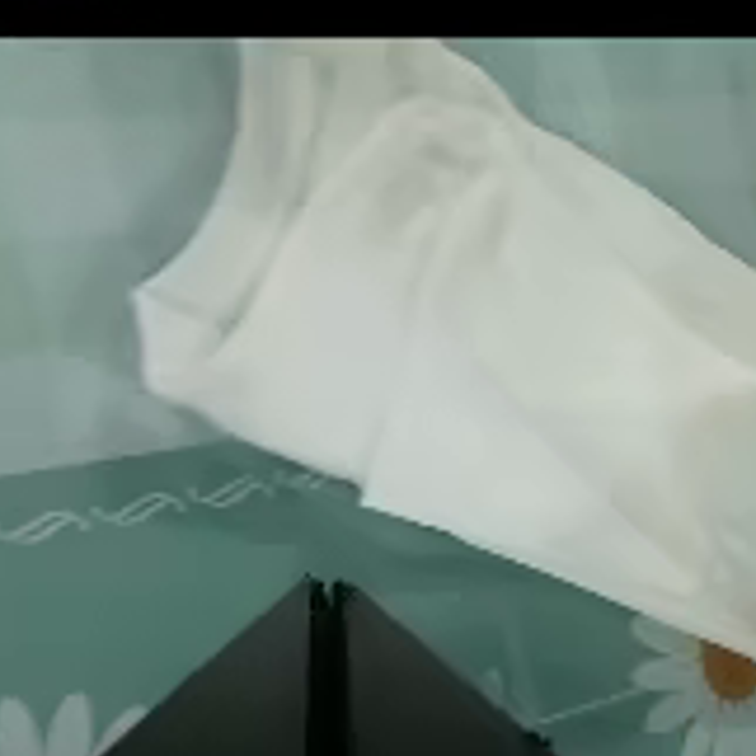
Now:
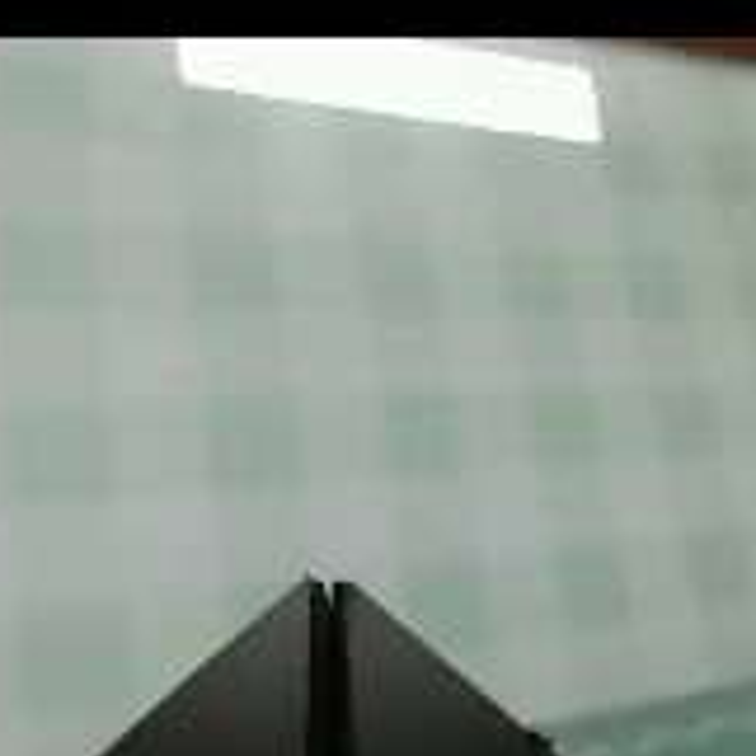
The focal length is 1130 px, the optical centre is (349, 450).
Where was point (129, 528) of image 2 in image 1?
[6, 134]
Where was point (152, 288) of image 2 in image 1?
out of view
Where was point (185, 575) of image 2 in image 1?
[74, 187]
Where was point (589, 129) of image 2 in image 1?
out of view
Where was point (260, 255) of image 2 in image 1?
out of view
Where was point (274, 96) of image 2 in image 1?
out of view
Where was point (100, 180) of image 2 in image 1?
out of view
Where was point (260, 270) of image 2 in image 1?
out of view
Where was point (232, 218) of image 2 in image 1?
out of view
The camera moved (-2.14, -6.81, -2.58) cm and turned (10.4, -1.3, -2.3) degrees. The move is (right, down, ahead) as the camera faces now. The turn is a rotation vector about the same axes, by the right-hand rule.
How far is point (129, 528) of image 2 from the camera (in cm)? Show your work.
In image 1: (6, 134)
Lens distortion: small
Corrected for the turn = (6, 134) rotated by (-10.4, 1.3, 2.3) degrees = (53, 336)
Parallax in y = 336 - 528 = -192 px
Pixels from centre = 336 - 450 = -114 px
Depth = (focal length * move down - pixels from centre * move ahead) / parallax = (1130 * (-6.81) - (-114) * (-2.58)) / (-192) = (-7695.3 - 294.12) / (-192) = -7989.42 / (-192) = 41.6 cm
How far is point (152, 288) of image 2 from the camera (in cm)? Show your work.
In image 1: out of view, so can't triangulate
Depth: about 44.7 cm
